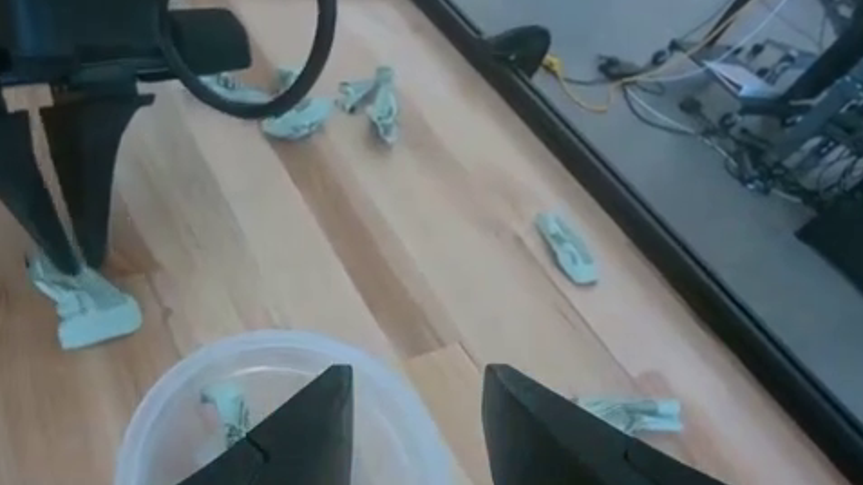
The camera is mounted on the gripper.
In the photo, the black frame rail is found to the right of the gripper.
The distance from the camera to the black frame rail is 331mm.
